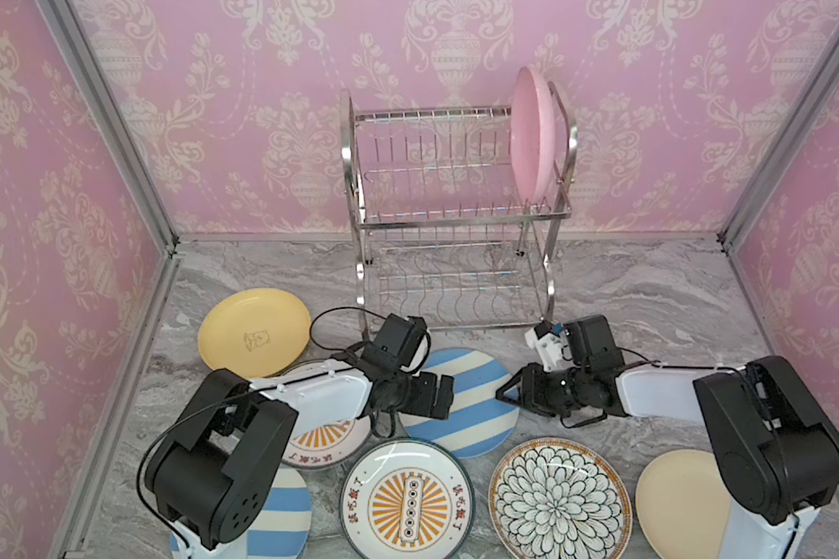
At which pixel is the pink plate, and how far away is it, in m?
(539, 134), 0.762 m
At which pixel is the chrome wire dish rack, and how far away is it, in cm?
(442, 241), 123.9 cm
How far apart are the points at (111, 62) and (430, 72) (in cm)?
52.9
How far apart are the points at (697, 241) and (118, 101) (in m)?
1.157
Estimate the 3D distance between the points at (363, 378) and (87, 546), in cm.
52.6
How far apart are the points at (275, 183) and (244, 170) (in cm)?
6.4
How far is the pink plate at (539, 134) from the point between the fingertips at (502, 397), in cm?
43.9
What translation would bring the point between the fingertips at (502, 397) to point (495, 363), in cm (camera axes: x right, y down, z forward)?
-0.6, -5.1, 4.6
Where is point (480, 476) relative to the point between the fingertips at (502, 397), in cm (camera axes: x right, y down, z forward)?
-4.4, 11.0, -7.2
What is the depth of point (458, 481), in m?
0.891
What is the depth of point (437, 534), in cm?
85.0
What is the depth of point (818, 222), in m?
1.017
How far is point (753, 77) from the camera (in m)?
0.987
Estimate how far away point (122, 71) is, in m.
0.988
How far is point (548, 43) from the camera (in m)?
0.946
